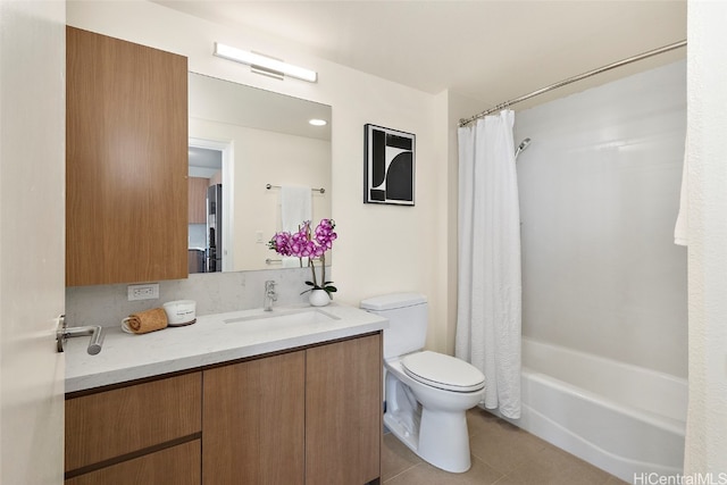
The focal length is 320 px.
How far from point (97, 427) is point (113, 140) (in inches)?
42.1

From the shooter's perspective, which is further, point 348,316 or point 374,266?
point 374,266

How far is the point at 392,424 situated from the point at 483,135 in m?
2.12

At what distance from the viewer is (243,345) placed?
1218 millimetres

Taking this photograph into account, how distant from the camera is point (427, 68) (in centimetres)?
219

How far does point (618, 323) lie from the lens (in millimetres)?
2316

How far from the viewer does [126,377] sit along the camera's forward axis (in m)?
1.02

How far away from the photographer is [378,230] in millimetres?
2309

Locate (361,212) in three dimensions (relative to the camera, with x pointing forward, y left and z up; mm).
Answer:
(2229, 12, 205)

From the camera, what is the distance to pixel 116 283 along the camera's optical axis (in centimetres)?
134

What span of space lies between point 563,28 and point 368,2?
43.1 inches

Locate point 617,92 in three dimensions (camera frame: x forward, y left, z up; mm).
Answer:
(2318, -1835, 1084)

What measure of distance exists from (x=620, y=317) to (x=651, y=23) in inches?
72.3

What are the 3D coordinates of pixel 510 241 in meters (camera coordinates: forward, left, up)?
(2.17, -0.99, 0.01)

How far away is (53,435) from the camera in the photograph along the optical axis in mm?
634

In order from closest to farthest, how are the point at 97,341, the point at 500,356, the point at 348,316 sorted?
the point at 97,341
the point at 348,316
the point at 500,356

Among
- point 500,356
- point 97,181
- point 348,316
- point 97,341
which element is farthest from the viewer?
point 500,356

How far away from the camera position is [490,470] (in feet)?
5.83

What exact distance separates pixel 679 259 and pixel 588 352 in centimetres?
89

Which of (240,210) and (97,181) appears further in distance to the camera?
(240,210)

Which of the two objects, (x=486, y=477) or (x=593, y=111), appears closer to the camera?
(x=486, y=477)

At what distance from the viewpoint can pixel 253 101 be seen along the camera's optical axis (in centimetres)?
185

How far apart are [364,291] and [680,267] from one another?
2.05m
